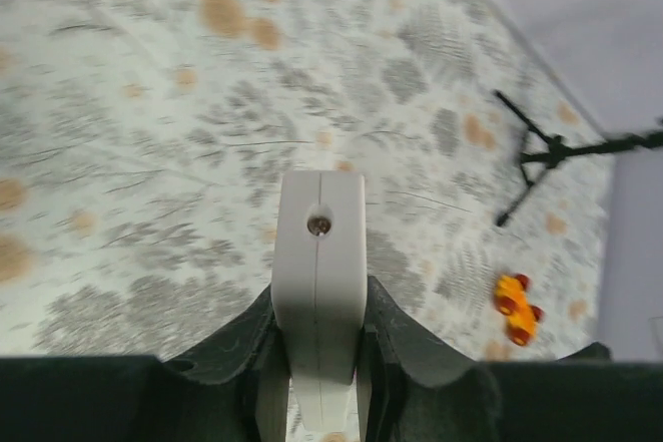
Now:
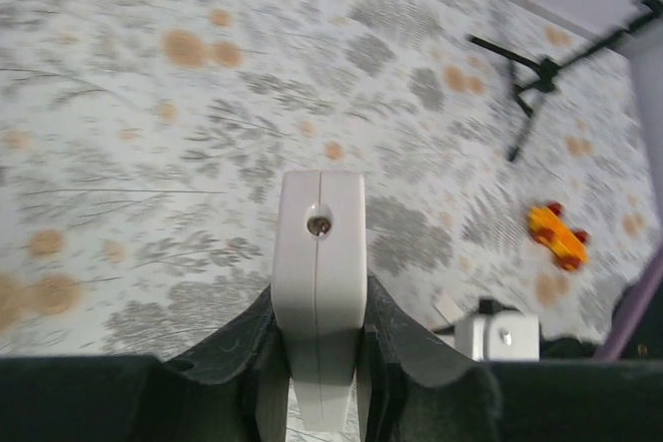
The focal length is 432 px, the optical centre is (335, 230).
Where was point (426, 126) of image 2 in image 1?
[434, 170]
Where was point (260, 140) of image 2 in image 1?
[275, 140]
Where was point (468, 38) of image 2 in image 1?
[494, 92]
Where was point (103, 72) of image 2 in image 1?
[127, 13]
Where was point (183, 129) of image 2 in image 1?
[198, 105]
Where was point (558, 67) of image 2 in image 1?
[568, 151]
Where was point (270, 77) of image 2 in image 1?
[304, 75]
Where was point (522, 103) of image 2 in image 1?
[524, 172]
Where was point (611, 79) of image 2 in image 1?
[598, 169]
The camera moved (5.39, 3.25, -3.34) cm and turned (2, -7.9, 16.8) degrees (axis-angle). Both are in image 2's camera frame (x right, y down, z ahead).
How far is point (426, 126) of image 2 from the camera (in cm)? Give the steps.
Same point in image 1: (434, 170)
Lens distortion: small
With the camera's turn undone = (434, 170) rotated by (-2, 7.9, -16.8) degrees = (477, 147)
Shift in x = 477 − 426 = 51 px
Pixels from centre = 477 − 335 = 142 px
Depth = (focal length × move right − pixels from centre × move ahead) / shift = (432 × 5.39 − 142 × (-3.34)) / 51 = (2328.48 − (-474.28)) / 51 = 2802.76 / 51 = 55.0 cm
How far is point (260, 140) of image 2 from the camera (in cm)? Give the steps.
Same point in image 1: (275, 140)
Lens distortion: small
With the camera's turn undone = (275, 140) rotated by (-2, 7.9, -16.8) degrees = (314, 169)
Shift in x = 314 − 260 = 54 px
Pixels from centre = 314 − 335 = -21 px
Depth = (focal length × move right − pixels from centre × move ahead) / shift = (432 × 5.39 − (-21) × (-3.34)) / 54 = (2328.48 − 70.14) / 54 = 2258.34 / 54 = 41.8 cm
